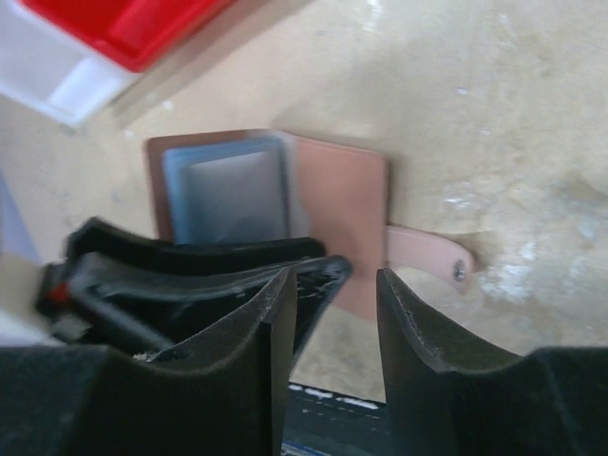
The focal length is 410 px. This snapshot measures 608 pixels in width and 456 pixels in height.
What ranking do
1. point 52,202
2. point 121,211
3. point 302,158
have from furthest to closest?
point 52,202 > point 121,211 > point 302,158

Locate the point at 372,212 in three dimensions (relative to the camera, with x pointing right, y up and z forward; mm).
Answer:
(37, 8, 221)

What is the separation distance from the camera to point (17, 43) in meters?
0.308

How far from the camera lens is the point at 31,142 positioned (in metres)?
0.523

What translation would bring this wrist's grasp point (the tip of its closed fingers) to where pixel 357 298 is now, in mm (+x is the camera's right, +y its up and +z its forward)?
(21, -26, 101)

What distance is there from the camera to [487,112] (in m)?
0.167

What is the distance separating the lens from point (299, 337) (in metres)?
0.206

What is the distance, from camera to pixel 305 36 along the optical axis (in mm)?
215

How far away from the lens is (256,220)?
0.247 m

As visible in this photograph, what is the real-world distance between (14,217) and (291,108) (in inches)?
25.40

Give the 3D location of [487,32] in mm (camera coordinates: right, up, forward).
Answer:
(73, 77, 157)

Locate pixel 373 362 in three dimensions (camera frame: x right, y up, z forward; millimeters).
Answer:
(45, -87, 261)

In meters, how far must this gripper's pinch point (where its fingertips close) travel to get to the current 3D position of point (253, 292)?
0.054

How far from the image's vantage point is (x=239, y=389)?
2.71 inches

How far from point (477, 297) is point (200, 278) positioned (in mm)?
132

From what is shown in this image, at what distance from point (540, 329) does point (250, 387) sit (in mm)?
159

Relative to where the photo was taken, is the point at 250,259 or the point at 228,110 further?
the point at 228,110

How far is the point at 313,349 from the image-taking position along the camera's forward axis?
29.6 cm

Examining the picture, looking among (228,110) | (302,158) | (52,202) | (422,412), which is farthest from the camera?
(52,202)

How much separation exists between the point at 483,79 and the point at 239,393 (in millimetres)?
155

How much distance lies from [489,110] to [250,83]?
5.66 inches

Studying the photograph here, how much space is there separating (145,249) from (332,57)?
132 millimetres

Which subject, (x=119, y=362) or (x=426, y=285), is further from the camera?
(x=426, y=285)

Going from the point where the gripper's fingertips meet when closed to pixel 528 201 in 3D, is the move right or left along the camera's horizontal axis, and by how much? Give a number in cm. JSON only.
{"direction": "right", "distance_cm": 8.3}

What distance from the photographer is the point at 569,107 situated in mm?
147

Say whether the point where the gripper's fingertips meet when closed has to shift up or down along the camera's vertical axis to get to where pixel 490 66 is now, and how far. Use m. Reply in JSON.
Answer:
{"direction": "up", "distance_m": 0.083}

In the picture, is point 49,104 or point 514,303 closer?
point 514,303
